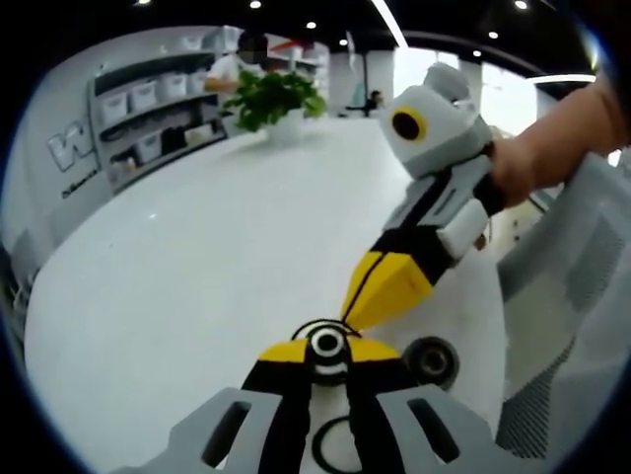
Query: Distance of point (310, 204) from the lens in inches? A rough figure will do. Answer in JSON.
Result: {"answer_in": 12}
Query: Is the separation between the small metal wheel seen at (328, 341) and the camera under 10 in? Answer in JSON.
Result: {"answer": true}
Query: I'd like the distance from the camera to point (175, 328). Answer in inches. A rough figure will do. Answer in JSON.
Result: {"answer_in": 6}
Query: how far away is point (154, 340) from the camera in this shot
Answer in inches. A rough figure will do. Answer in JSON.
Result: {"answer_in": 5}
Query: Can you tell how far point (483, 330) is from the camera in inches? A rough figure will do. Answer in JSON.
Result: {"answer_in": 5}
Query: How far from the small metal wheel seen at (328, 341) is point (175, 328) in inches? A rough figure will do. Answer in JSON.
Result: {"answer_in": 6}
Query: Please determine how far apart point (359, 145) and point (169, 173) are. Answer in inches. A rough figure will do. Answer in JSON.
Result: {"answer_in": 29}
